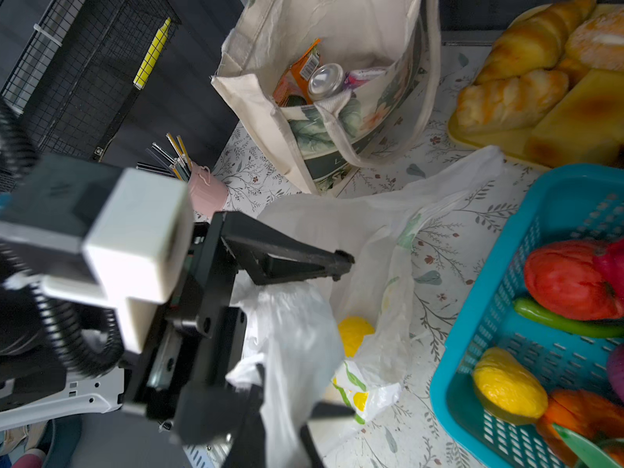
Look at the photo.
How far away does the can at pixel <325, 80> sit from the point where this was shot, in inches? 14.9 inches
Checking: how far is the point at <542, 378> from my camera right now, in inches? 12.9 inches
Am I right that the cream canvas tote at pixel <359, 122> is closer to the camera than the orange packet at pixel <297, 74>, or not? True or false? true
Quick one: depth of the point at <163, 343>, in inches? 4.9 inches
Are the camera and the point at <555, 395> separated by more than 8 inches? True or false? true
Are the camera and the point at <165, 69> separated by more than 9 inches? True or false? true
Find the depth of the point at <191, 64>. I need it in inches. 22.5 inches
